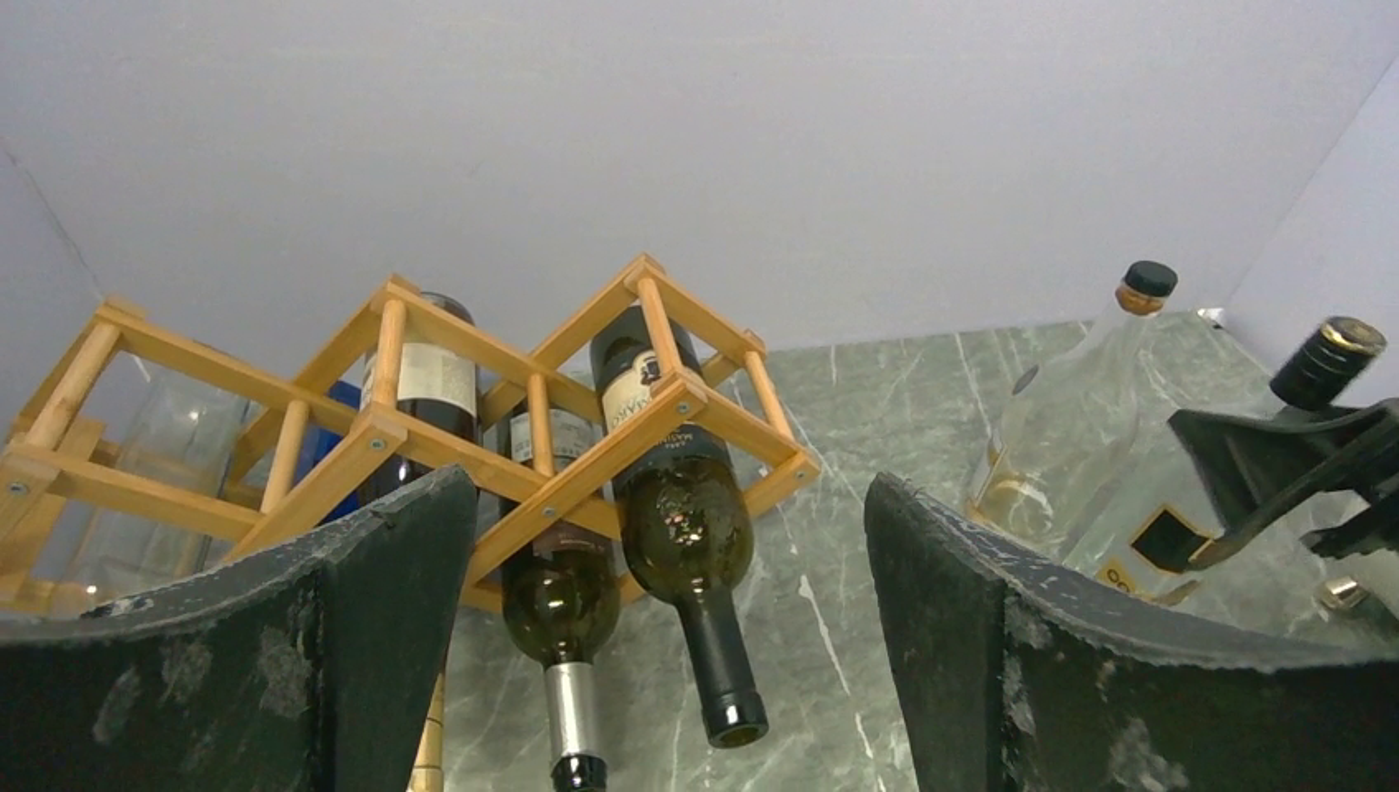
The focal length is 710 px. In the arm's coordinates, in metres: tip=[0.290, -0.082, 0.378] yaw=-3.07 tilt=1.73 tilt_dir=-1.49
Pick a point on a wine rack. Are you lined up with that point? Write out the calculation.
Wine rack: at (55, 462)
Where the gripper would land if it went straight down: below the image
Gap right in the image ~ -0.283 m
Gap up in the image ~ 0.121 m
Image right, in the arm's axes = (cos(yaw), sin(yaw)) = (cos(-3.07), sin(-3.07)) = (-0.997, -0.072)
Image up, in the arm's axes = (-sin(yaw), cos(yaw)) = (0.072, -0.997)
Move = gap right * image right + gap up * image up = -0.283 * (-0.997, -0.072) + 0.121 * (0.072, -0.997) = (0.291, -0.100) m
Goal = tip + move = (0.290, -0.082) + (0.291, -0.100) = (0.581, -0.182) m
Length of the move = sqrt(0.291**2 + (-0.100)**2) = 0.308 m
Lined up (within 0.02 m)? 0.308 >= 0.02, so no
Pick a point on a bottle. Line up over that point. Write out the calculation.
Bottle: at (1066, 428)
Where the gripper would land if it went straight down: below the image
Gap right in the image ~ 0.281 m
Gap up in the image ~ 0.269 m
Image right, in the arm's axes = (cos(yaw), sin(yaw)) = (cos(-3.07), sin(-3.07)) = (-0.997, -0.072)
Image up, in the arm's axes = (-sin(yaw), cos(yaw)) = (0.072, -0.997)
Move = gap right * image right + gap up * image up = 0.281 * (-0.997, -0.072) + 0.269 * (0.072, -0.997) = (-0.261, -0.288) m
Goal = tip + move = (0.290, -0.082) + (-0.261, -0.288) = (0.029, -0.370) m
Length of the move = sqrt((-0.261)**2 + (-0.288)**2) = 0.389 m
Lined up before moving (within 0.02 m)? 0.389 >= 0.02, so no
